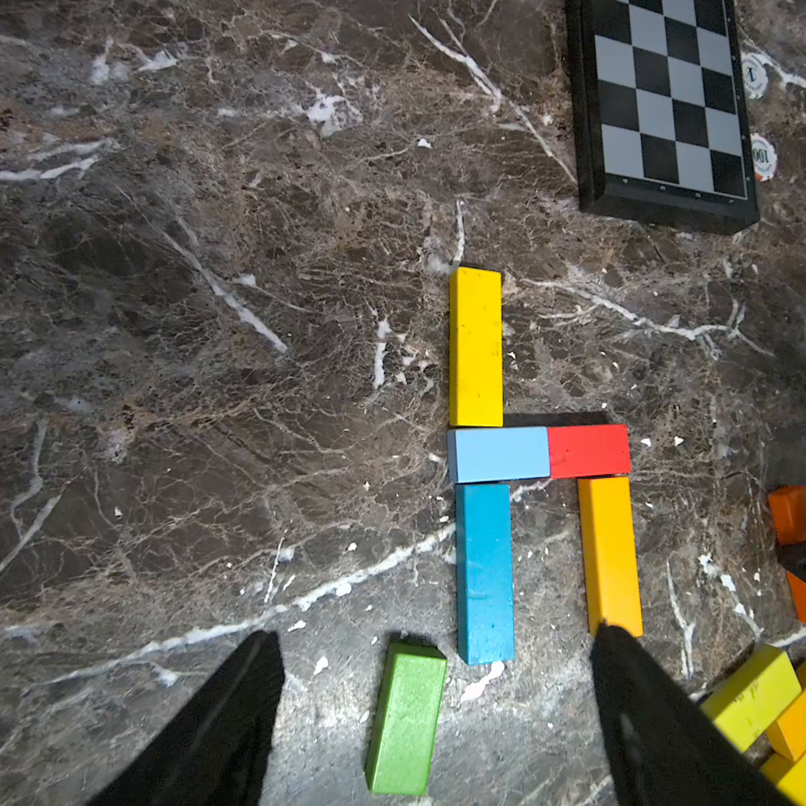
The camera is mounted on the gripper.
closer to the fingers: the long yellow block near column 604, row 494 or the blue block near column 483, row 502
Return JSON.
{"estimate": "blue block"}

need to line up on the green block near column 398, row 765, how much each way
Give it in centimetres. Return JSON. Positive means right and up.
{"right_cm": -1.6, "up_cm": -17.1}

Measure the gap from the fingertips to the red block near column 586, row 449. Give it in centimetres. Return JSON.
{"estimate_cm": 21.3}

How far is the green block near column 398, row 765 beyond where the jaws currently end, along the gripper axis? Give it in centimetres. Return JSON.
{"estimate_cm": 6.1}

